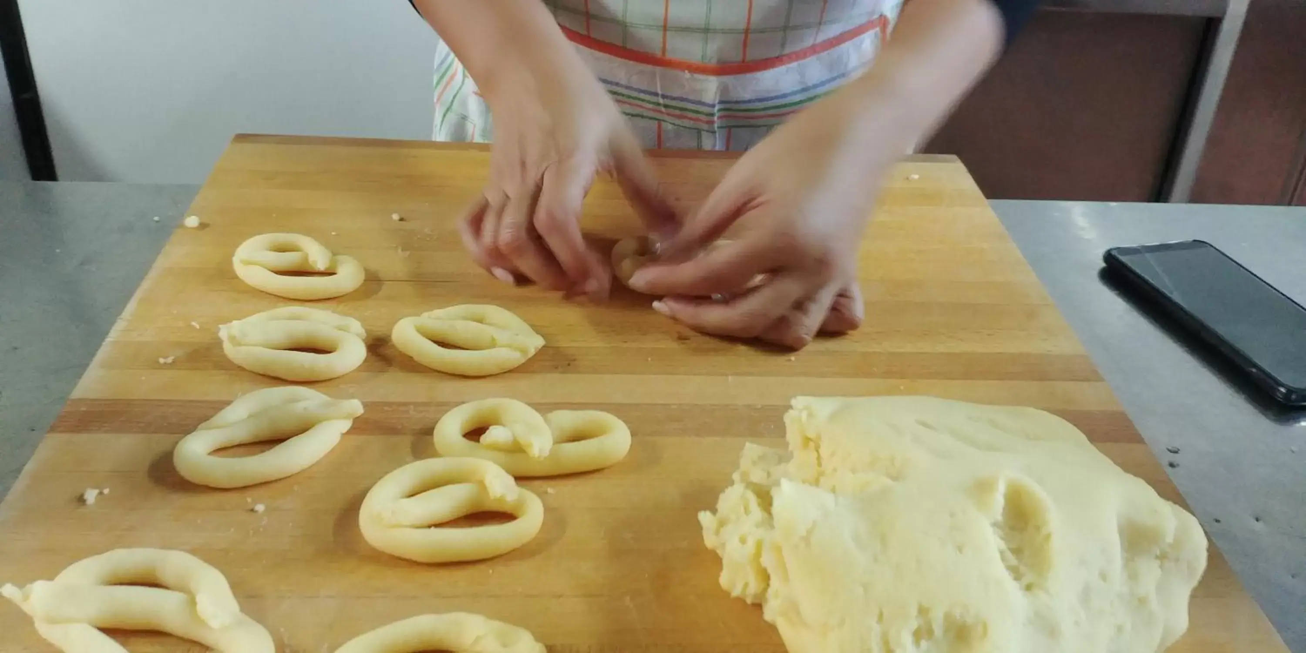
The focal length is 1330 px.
Operator: Need the dough ring @ [534, 438]'s length.
1) 9.2 centimeters
2) 16.8 centimeters
Robot: 1
Operator: Estimate how far from the lens the dough ring @ [534, 438] is.
1) 16.6 centimeters
2) 119.8 centimeters
3) 32.1 centimeters
4) 62.0 centimeters
Robot: 4
